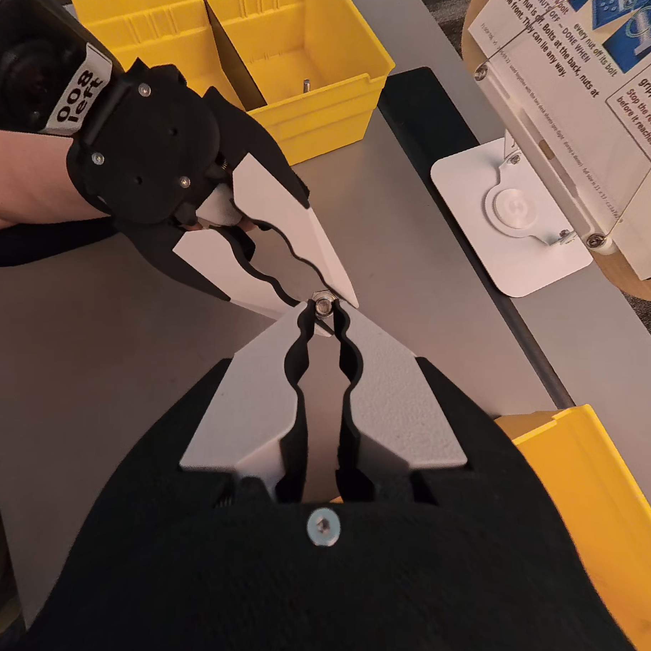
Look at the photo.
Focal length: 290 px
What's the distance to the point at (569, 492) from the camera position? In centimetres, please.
about 28.6 centimetres
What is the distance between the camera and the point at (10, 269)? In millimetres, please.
about 330 millimetres
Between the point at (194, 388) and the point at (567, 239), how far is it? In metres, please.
about 0.462 metres
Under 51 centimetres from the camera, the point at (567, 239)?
yes
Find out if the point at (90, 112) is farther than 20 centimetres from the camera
no
